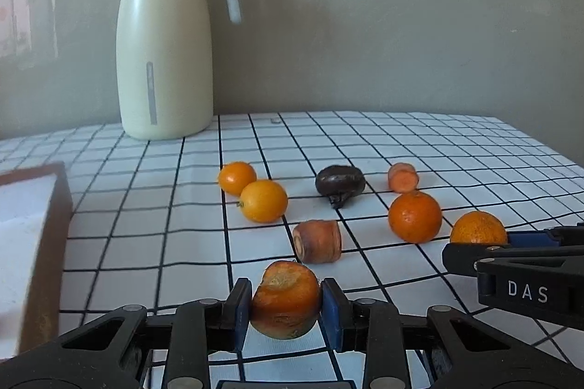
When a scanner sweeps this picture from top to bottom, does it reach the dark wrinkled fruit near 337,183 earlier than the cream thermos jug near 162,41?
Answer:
no
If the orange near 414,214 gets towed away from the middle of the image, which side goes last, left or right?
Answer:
left
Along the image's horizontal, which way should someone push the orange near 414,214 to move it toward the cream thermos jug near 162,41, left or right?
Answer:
left
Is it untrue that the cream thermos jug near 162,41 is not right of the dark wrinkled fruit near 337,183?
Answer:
no
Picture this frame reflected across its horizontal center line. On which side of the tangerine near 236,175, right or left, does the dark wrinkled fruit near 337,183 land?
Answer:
right
